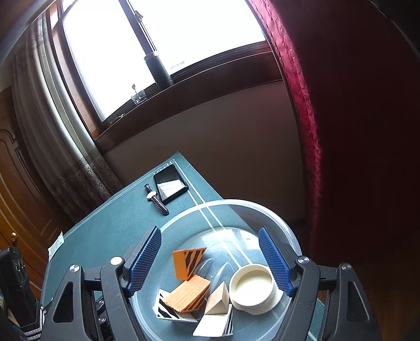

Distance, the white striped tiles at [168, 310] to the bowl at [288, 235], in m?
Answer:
0.166
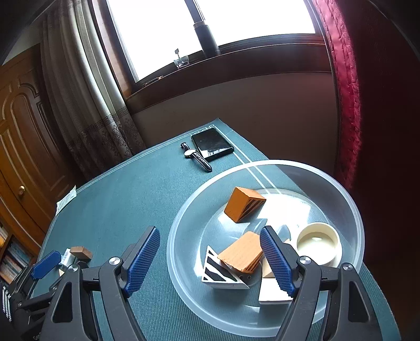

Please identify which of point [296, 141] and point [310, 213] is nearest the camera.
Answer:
point [310, 213]
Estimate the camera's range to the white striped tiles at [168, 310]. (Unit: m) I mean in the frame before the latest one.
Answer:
0.142
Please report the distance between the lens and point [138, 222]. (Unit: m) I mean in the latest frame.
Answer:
0.271
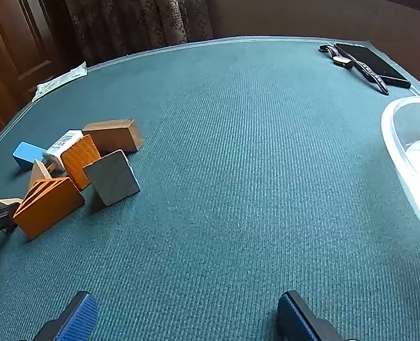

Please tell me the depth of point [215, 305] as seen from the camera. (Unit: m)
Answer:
0.116
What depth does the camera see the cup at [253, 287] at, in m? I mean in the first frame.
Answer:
0.151
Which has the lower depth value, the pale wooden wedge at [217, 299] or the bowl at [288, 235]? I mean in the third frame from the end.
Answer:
pale wooden wedge
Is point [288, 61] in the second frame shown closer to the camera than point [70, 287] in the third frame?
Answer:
no
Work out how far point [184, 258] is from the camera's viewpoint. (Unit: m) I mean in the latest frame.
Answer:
0.140
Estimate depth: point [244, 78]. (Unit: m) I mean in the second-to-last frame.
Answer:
0.506
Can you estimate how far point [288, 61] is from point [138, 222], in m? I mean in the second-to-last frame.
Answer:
0.653
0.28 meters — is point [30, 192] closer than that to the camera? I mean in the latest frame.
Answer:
yes
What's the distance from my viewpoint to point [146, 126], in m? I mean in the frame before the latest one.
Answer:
0.840
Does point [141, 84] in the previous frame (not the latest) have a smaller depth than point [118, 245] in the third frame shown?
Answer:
no
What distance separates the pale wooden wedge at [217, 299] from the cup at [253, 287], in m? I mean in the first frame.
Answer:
0.043
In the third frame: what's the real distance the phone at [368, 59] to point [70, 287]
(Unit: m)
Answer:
0.483
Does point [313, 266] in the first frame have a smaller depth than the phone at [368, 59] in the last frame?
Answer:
yes
